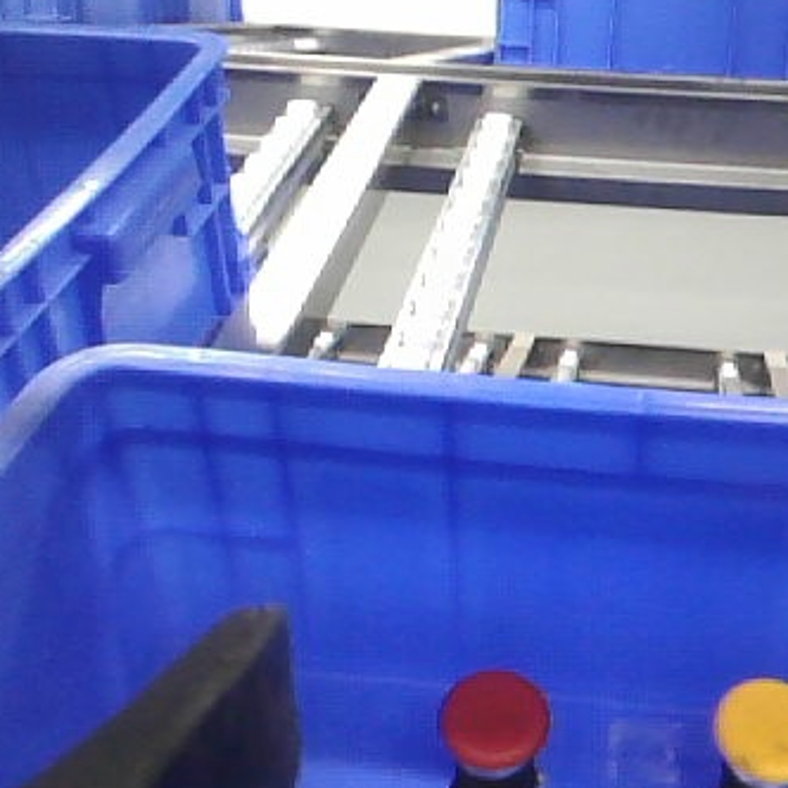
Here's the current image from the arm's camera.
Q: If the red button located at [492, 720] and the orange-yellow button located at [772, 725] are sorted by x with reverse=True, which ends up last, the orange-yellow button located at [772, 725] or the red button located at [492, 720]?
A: The red button.
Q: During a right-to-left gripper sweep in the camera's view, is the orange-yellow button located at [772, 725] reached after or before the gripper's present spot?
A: Before.
